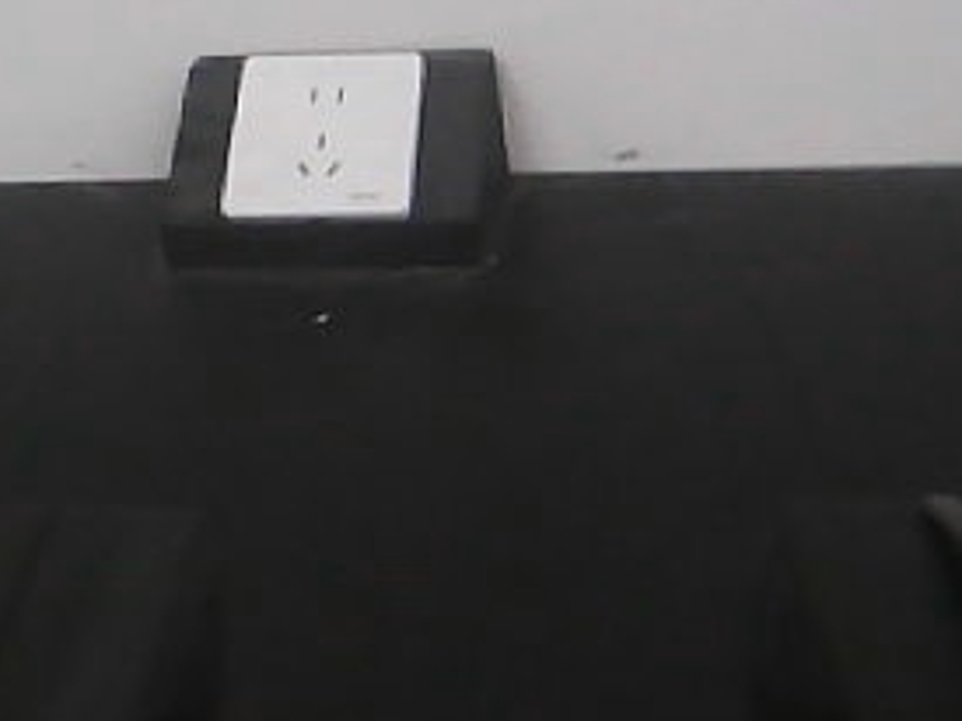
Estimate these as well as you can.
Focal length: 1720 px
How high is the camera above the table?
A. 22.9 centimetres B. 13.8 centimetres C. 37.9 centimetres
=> C. 37.9 centimetres
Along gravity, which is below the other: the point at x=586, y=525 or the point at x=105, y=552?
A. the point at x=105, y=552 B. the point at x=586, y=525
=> B. the point at x=586, y=525
